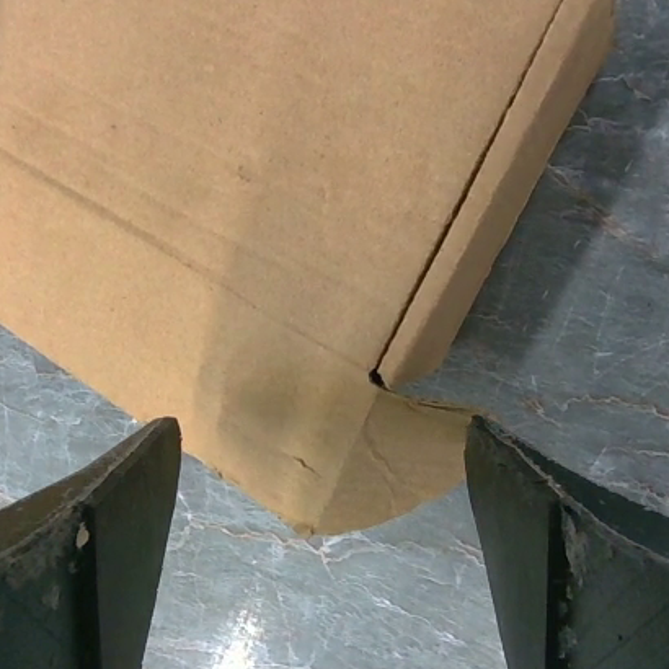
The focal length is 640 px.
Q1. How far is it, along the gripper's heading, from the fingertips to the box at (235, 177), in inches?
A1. 1.8 inches

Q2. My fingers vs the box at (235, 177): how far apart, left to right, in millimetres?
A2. 19 millimetres left

